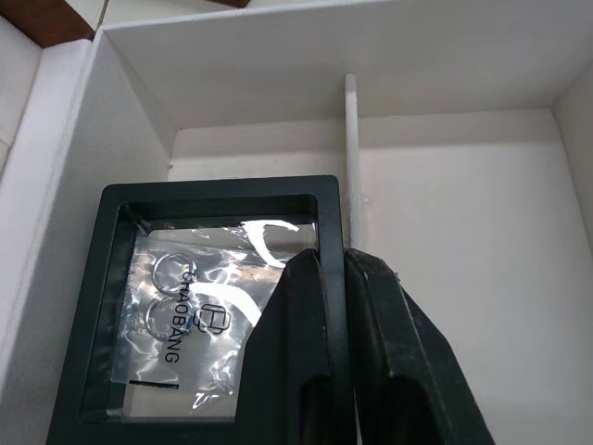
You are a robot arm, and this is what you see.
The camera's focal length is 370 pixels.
Is the spot at pixel (126, 178) nearer to the camera than the display case at (199, 306), or the other way round?
=> the display case at (199, 306)
Which is nearer in depth, the spot at pixel (389, 163) or the spot at pixel (34, 212)?
=> the spot at pixel (34, 212)
please estimate depth for the spot at pixel (296, 306)
=> 6.7 cm
Can you tell me whether the spot at pixel (339, 392) or the spot at pixel (252, 200) is closer to the camera?
=> the spot at pixel (339, 392)
For this image, determine the depth of the spot at pixel (82, 406).
=> 8.1 cm
How far apart, point to point, are the spot at pixel (34, 212) and the display case at (199, 306)?
=> 5.2 cm
